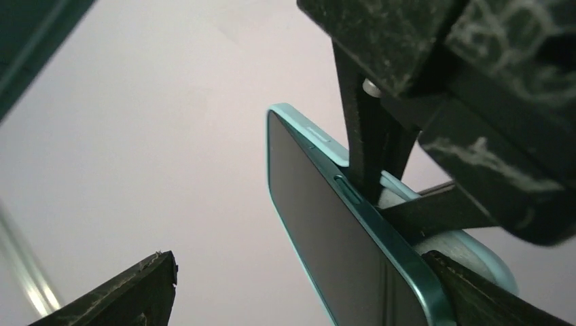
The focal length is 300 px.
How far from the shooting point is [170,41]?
1.621ft

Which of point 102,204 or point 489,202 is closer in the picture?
point 489,202

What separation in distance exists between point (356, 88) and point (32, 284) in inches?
31.46

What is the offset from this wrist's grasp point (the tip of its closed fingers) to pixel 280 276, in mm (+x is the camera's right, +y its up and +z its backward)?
(-15, -144, -365)

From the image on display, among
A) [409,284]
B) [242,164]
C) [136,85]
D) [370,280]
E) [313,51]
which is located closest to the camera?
[409,284]

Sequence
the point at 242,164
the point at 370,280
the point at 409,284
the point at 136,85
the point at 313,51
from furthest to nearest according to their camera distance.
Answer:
the point at 136,85, the point at 242,164, the point at 313,51, the point at 370,280, the point at 409,284

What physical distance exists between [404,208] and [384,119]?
0.028 metres

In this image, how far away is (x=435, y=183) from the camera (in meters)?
0.392

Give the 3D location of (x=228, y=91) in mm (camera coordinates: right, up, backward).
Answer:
(-97, 113, -471)

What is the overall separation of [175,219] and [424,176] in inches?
15.88

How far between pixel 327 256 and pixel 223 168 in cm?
36.7

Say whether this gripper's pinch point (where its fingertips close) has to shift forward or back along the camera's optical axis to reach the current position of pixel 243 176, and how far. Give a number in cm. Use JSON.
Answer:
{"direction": "forward", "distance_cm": 37.6}

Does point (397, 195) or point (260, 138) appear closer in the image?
point (397, 195)

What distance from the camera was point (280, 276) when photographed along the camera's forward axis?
461 millimetres

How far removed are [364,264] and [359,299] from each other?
2.0 cm

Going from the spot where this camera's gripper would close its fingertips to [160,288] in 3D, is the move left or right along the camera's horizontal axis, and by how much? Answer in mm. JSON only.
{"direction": "left", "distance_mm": 38}

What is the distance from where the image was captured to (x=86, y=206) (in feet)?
1.822

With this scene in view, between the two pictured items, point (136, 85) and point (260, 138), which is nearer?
point (260, 138)

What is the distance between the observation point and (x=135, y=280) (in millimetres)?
71

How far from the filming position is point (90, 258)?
558 mm

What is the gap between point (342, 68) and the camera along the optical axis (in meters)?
0.082

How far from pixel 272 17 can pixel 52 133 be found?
48.4 cm

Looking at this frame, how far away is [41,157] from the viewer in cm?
58.0

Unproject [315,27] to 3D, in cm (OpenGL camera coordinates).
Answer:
(3.9, 19.9, -43.3)

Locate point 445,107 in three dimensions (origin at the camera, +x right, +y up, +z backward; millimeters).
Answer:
(27, 10, -51)

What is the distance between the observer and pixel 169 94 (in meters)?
0.499

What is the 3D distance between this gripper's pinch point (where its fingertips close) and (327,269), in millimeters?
50
